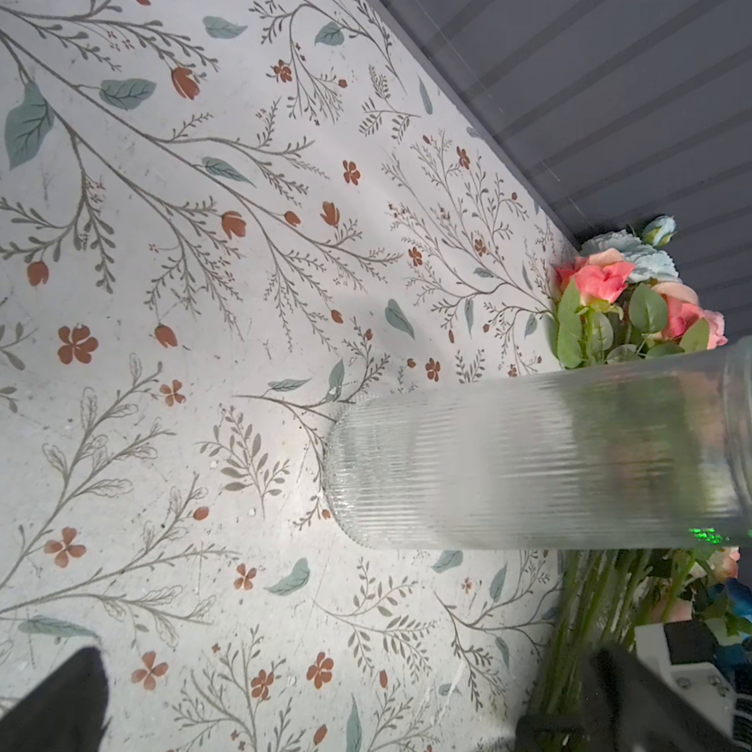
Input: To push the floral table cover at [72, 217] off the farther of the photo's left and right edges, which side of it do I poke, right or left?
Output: left
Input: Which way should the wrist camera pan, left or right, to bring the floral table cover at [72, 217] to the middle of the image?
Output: left
